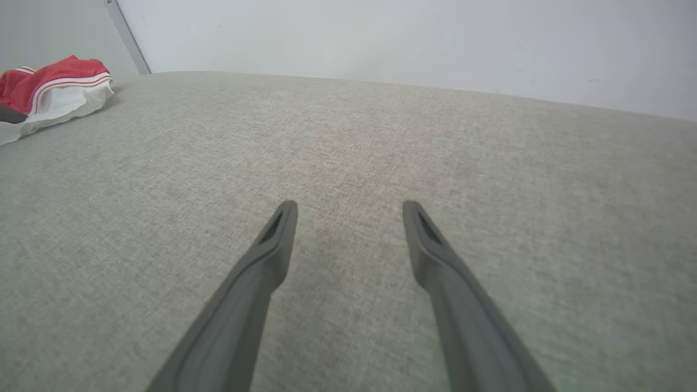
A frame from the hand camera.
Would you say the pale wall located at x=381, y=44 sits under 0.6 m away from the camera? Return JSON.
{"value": true}
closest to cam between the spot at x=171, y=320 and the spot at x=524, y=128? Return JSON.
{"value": "spot at x=171, y=320"}
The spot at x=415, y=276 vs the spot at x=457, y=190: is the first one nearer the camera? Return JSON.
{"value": true}
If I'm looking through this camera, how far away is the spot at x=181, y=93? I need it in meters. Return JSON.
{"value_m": 0.304}
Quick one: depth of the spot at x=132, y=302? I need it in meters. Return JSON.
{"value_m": 0.102}
